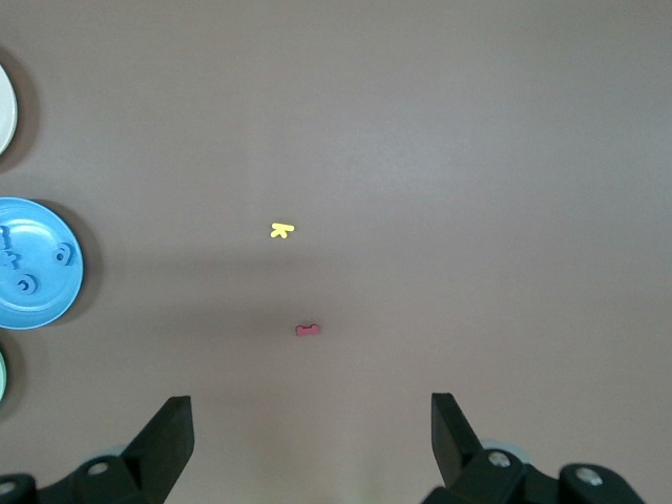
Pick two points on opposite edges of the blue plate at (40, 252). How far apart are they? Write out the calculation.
Physical span: about 18.1 cm
Edges: (41, 205), (41, 326)
Span in the image = 326 - 205 = 121 px
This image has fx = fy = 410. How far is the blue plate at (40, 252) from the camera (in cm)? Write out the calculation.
Distance = focal length * physical span / span in the image = 410 * 18.1 / 121 = 61.3 cm
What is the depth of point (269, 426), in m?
0.66
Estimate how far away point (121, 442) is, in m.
0.66
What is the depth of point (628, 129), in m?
0.61
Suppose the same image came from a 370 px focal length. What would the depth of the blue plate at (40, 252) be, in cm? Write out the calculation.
Distance = focal length * physical span / span in the image = 370 * 18.1 / 121 = 55.3 cm
